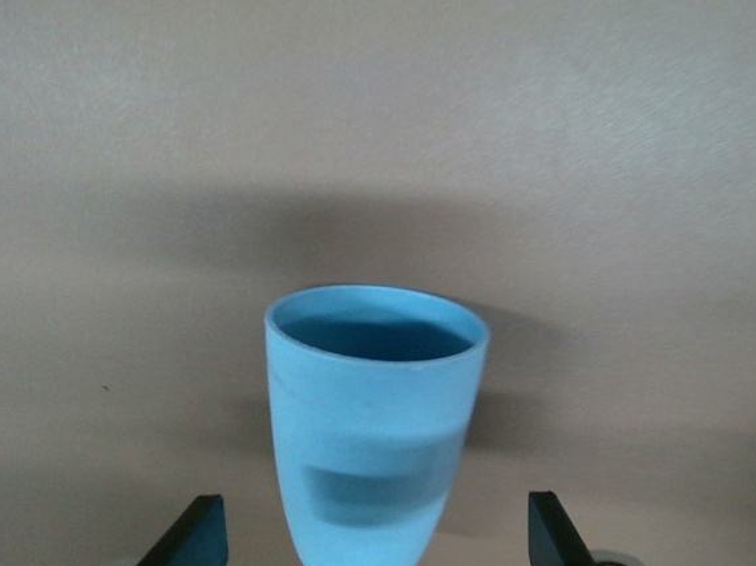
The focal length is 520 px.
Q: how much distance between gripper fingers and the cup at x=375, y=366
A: About 4.6 centimeters
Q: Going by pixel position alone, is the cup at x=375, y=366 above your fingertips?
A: Yes
